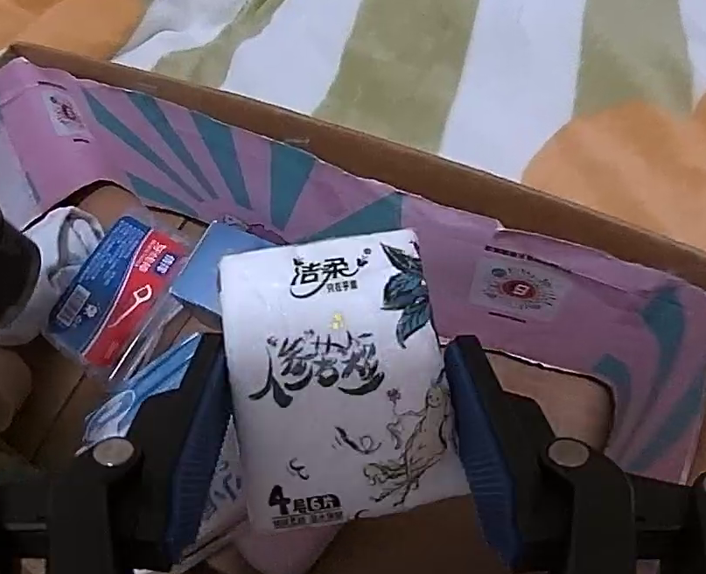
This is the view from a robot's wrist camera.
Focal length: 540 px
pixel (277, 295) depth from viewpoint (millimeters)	112
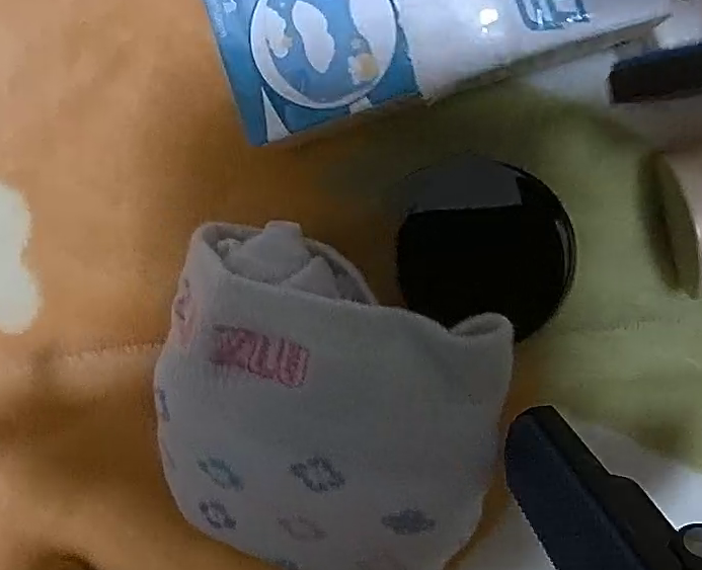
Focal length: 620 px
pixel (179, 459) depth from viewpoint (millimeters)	110
